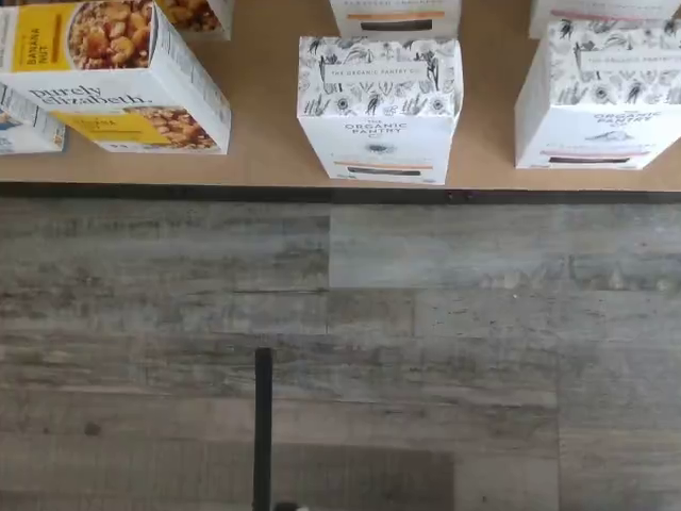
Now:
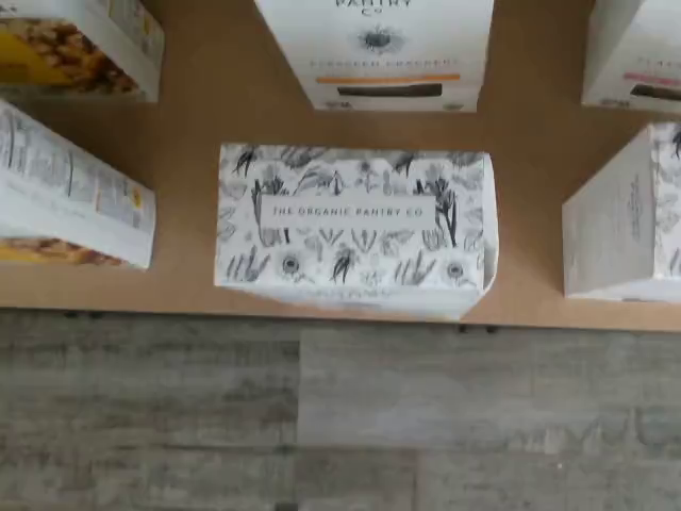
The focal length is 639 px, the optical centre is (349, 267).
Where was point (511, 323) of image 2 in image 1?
[479, 187]
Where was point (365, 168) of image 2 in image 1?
[386, 46]
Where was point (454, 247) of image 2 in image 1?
[437, 91]
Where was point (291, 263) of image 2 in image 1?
[342, 103]
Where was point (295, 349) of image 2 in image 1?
[326, 222]
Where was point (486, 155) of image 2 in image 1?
[457, 41]
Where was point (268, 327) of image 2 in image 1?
[307, 207]
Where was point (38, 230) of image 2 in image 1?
[176, 101]
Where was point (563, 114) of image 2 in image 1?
[516, 44]
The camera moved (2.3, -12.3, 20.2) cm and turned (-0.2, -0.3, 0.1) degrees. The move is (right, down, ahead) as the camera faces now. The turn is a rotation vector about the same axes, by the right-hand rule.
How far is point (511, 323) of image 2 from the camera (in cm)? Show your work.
In image 1: (479, 187)
Lens distortion: small
Without the rotation = (479, 187) rotated by (0.2, 0.3, -0.1) degrees = (482, 184)
Disparity in y = 184 − 323 = -139 px
Pixels from centre = 184 − 267 = -83 px
Depth = (focal length × move down − pixels from centre × move ahead) / disparity = (639 × (-12.3) − (-83) × 20.2) / (-139) = (-7859.7 − (-1676.6)) / (-139) = -6183.1 / (-139) = 44.5 cm
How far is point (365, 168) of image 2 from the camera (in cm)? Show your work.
In image 1: (386, 46)
Lens distortion: small
Without the rotation = (386, 46) rotated by (0.2, 0.3, -0.1) degrees = (389, 43)
Disparity in y = 43 − 168 = -125 px
Pixels from centre = 43 − 267 = -224 px
Depth = (focal length × move down − pixels from centre × move ahead) / disparity = (639 × (-12.3) − (-224) × 20.2) / (-125) = (-7859.7 − (-4524.8)) / (-125) = -3334.9 / (-125) = 26.7 cm
